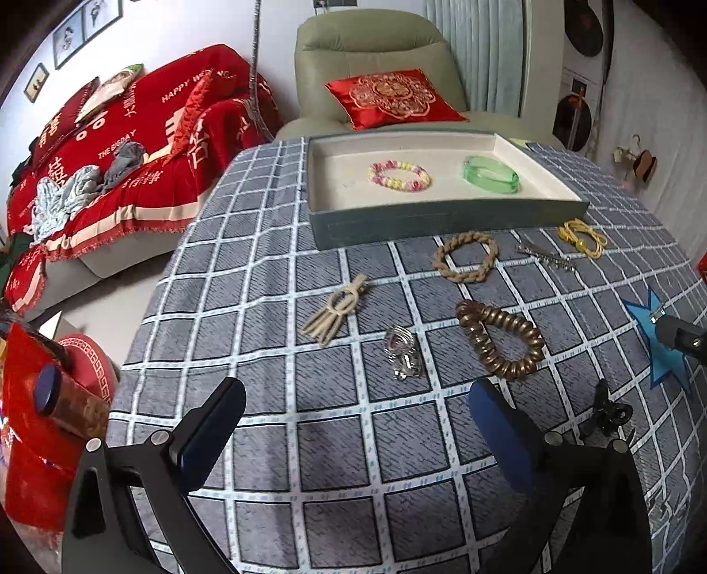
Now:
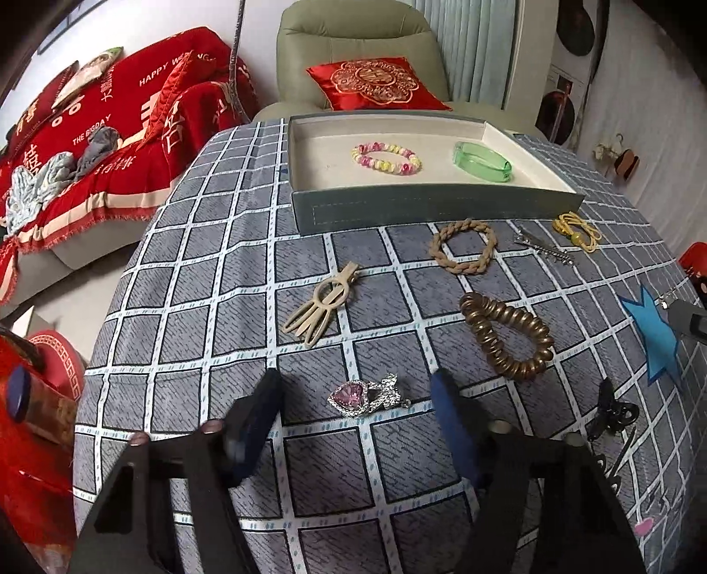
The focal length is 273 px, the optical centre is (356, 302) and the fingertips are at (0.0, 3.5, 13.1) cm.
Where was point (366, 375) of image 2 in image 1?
[370, 371]
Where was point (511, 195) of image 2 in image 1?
[513, 207]
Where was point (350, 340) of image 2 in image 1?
[357, 341]
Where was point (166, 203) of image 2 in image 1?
[196, 219]
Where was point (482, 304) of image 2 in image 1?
[477, 310]
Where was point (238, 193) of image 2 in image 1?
[263, 211]
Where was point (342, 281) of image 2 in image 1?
[353, 291]
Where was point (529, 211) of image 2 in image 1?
[534, 220]
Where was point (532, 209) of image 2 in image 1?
[536, 219]
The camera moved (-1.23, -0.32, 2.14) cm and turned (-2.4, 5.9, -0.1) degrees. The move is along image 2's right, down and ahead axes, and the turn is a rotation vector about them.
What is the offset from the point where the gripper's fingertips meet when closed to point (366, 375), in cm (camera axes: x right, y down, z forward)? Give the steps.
Match in image 1: (370, 371)
Lens distortion: small
Corrected for the turn = (370, 371) rotated by (2.4, -5.9, 0.1) degrees = (342, 359)
Shift in x = 342 − 366 = -24 px
Pixels from centre = 342 − 356 = -14 px
Depth = (focal length × move right − pixels from centre × move ahead) / shift = (273 × (-1.23) − (-14) × 2.14) / (-24) = (-335.79 − (-29.96)) / (-24) = -305.83 / (-24) = 12.7 cm
Right of the camera = (x − centre x) × depth / focal length = (366 − 356) × 12.7 / 273 = 0.5 cm
Down from the camera = (y − centre y) × depth / focal length = (375 − 302) × 12.7 / 273 = 3.4 cm
Offset = (right, down, depth) − fingertips = (0.5, 3.4, 12.7) − (0.0, 3.5, 13.1) = (0.5, -0.1, -0.4) cm
Is that point where the fingertips would close? yes
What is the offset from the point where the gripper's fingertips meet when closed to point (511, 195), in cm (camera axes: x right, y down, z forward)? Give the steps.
Match in image 1: (513, 207)
Lens distortion: significant, but it mostly cancels in the depth
Corrected for the turn = (513, 207) rotated by (2.4, -5.9, 0.1) degrees = (480, 200)
Shift in x = 480 − 511 = -31 px
Pixels from centre = 480 − 356 = 124 px
Depth = (focal length × move right − pixels from centre × move ahead) / shift = (273 × (-1.23) − 124 × 2.14) / (-31) = (-335.79 − 265.36) / (-31) = -601.15 / (-31) = 19.4 cm
Right of the camera ≈ 13.2 cm
Down from the camera ≈ -9.1 cm
Offset = (right, down, depth) − fingertips = (13.2, -9.1, 19.4) − (0.0, 3.5, 13.1) = (13.2, -12.6, 6.3) cm
Is that point where the fingertips would close? no
